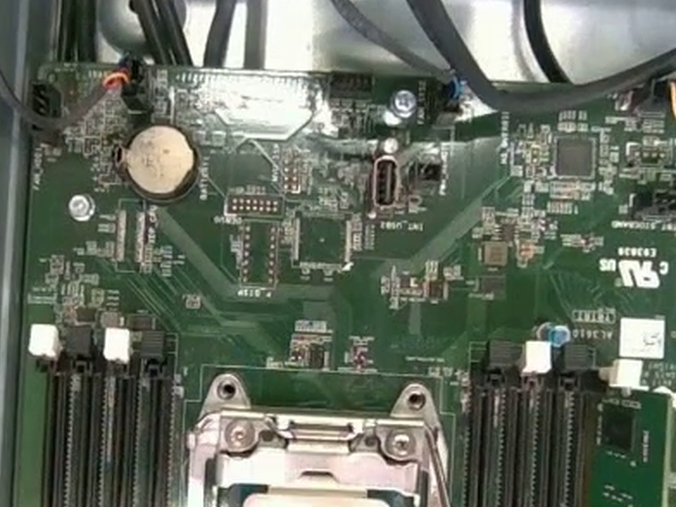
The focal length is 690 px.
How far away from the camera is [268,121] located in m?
0.208

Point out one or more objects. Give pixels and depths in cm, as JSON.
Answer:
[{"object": "cpu cover", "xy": [311, 438], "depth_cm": 19.2}]

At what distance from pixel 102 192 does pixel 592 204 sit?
14.6cm

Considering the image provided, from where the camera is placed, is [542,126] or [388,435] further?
[542,126]

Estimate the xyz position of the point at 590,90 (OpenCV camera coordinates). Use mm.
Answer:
(71, -46, 207)

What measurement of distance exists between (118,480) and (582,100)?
17.4 cm

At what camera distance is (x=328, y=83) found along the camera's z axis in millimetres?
211

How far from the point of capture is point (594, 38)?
23.2 centimetres

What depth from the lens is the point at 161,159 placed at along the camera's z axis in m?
0.199

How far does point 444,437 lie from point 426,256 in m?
0.054

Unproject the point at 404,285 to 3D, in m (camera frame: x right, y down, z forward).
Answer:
(0.019, 0.010, 0.205)

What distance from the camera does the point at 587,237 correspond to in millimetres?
211

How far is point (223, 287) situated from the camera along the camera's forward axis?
0.661 ft

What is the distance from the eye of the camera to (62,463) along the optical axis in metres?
0.188

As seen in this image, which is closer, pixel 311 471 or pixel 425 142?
pixel 311 471

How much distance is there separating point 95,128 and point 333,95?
7.2 cm

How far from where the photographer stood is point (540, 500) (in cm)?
19.7
